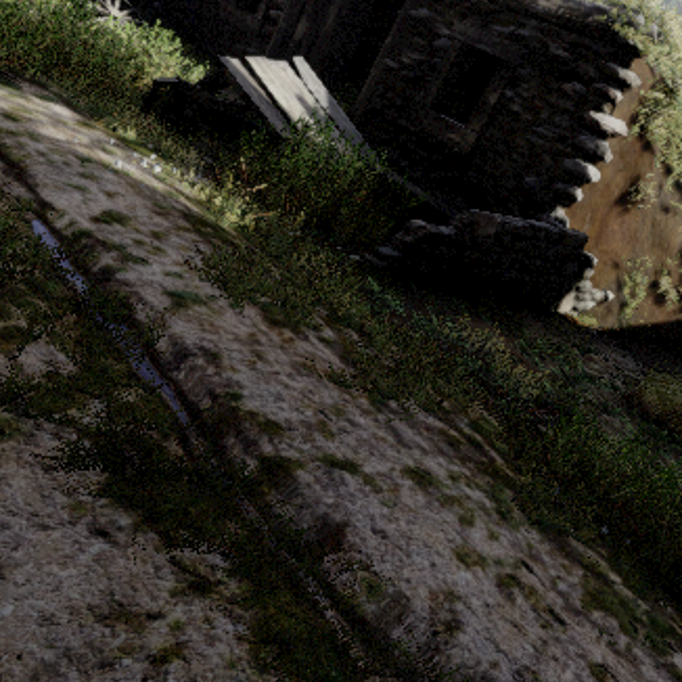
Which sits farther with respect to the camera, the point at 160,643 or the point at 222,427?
the point at 222,427

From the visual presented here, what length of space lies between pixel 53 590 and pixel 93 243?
2559 mm

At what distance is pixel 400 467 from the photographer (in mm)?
3235

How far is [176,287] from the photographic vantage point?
3893 millimetres

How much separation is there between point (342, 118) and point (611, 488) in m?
6.13

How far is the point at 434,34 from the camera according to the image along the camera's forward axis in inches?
378

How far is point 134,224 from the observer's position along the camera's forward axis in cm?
441

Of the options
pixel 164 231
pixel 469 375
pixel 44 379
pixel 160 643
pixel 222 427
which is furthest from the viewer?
pixel 469 375

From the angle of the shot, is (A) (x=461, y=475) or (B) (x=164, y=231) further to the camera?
(B) (x=164, y=231)

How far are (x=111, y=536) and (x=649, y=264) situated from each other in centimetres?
827

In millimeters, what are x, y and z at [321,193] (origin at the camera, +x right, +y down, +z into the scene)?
(-213, -1387, 6635)

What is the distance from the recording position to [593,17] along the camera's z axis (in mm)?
7956

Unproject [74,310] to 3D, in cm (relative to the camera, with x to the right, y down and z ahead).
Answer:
(-129, -13, 320)

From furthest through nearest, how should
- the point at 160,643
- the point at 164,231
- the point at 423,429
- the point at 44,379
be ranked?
the point at 164,231 > the point at 423,429 > the point at 44,379 > the point at 160,643

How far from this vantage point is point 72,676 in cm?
160

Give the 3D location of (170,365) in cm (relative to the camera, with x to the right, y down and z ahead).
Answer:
(-83, 13, 318)

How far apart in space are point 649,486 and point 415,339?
5.77 feet

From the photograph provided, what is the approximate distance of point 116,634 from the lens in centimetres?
177

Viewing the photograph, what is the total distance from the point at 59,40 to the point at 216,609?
666 cm

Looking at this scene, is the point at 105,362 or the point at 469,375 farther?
the point at 469,375

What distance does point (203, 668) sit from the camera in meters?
1.81

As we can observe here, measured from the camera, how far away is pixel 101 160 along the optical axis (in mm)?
5183

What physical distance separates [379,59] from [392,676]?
954cm
